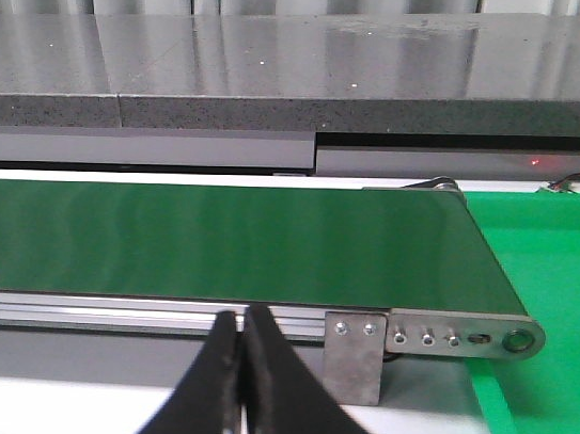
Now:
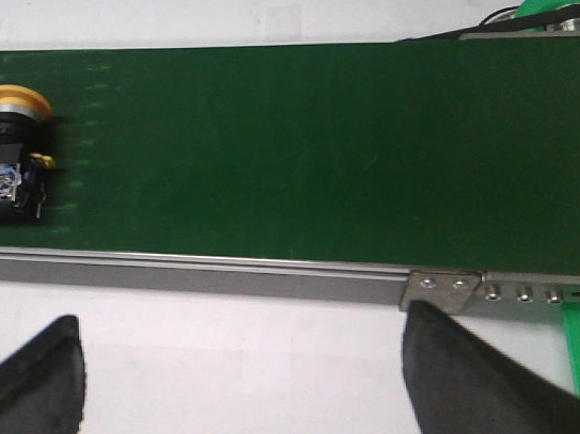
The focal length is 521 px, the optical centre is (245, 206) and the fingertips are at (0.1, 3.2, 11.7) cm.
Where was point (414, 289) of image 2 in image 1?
[330, 337]
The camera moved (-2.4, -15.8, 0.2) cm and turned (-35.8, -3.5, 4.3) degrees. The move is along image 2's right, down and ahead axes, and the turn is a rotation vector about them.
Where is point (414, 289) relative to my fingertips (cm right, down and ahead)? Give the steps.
Match in image 1: (330, 337)
Lens distortion: small
Corrected for the turn = (330, 337) rotated by (35.8, 3.5, -4.3) degrees = (366, -10)
Parallax in y = -10 - 289 = -299 px
Pixels from centre = -10 - 206 = -216 px
Depth = (focal length * move down - pixels from centre * move ahead) / parallax = (521 * (-15.8) - (-216) * 0.2) / (-299) = (-8231.8 - (-43.2)) / (-299) = -8188.6 / (-299) = 27.4 cm
Right of the camera = (x - centre x) * depth / focal length = (414 - 245) * 27.4 / 521 = 8.9 cm
Down from the camera = (y - centre y) * depth / focal length = (289 - 206) * 27.4 / 521 = 4.4 cm
From the fingertips = (right, down, depth) - fingertips = (8.9, 4.4, 27.4) - (0.1, 3.2, 11.7) = (8.8, 1.2, 15.7) cm
If I closed now, would that point be between the fingertips? no
